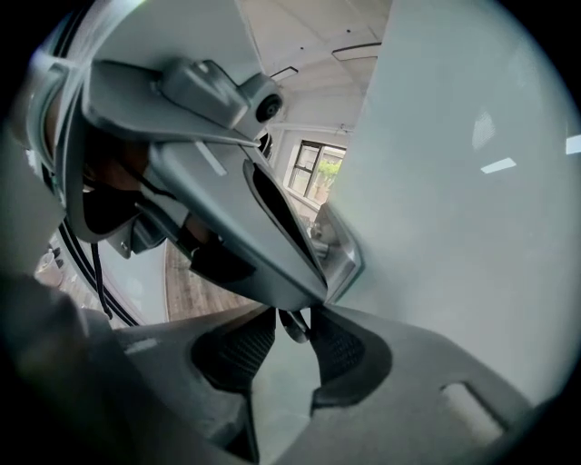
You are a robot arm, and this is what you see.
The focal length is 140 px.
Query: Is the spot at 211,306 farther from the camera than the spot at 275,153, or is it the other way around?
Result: The spot at 275,153
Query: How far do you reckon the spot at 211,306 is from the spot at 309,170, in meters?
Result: 4.13 meters
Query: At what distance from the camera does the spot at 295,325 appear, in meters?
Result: 0.07 meters
